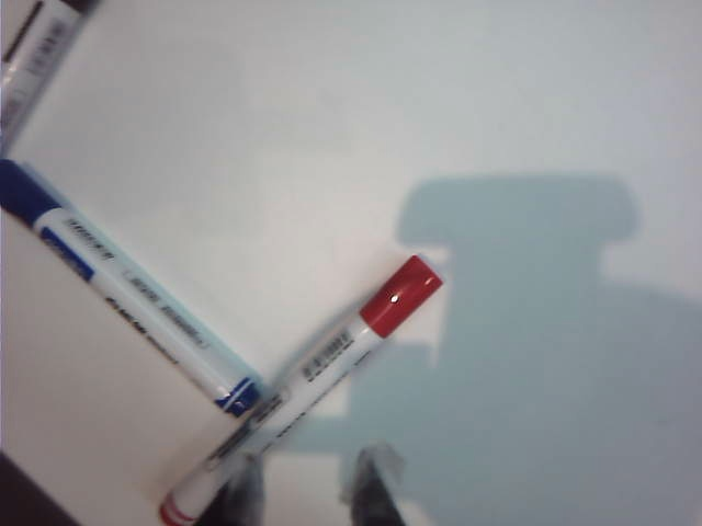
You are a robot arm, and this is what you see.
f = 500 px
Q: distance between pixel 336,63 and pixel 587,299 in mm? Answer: 134
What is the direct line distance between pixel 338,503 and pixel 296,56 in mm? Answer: 181
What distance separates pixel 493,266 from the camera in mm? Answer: 194
